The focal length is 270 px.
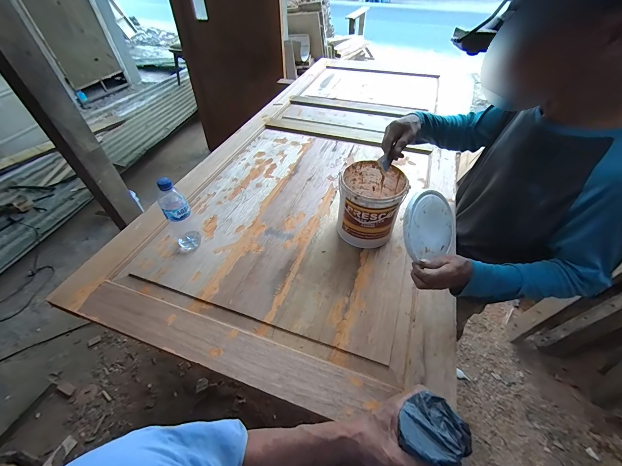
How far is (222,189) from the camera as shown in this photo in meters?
1.017

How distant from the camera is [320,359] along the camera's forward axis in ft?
1.983

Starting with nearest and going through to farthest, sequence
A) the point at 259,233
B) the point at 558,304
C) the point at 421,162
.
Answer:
1. the point at 259,233
2. the point at 421,162
3. the point at 558,304

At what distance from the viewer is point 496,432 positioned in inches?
48.08

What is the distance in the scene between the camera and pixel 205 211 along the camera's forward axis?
0.923 metres

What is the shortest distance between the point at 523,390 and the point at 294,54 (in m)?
2.932

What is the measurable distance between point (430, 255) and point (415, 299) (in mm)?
162

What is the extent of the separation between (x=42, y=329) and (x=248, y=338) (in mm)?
1676

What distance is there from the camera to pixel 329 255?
0.811 metres

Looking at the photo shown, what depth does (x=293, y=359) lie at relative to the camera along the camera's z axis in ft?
1.967

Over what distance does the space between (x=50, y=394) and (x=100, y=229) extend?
3.624ft

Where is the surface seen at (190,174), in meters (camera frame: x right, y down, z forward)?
(-0.467, -0.229, 1.056)

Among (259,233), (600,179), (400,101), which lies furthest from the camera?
(400,101)

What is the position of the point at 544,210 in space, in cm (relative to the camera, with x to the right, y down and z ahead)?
(48.7, -4.7, 56.8)

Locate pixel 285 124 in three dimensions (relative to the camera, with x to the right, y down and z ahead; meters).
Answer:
(-0.132, -0.555, 1.394)

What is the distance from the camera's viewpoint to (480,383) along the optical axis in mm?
1346

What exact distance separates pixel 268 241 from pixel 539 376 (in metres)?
1.542

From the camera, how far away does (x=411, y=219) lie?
572 millimetres

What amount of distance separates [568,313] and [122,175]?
10.433 ft

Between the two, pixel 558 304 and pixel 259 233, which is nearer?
pixel 259 233

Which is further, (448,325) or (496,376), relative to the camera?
(496,376)

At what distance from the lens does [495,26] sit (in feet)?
1.479
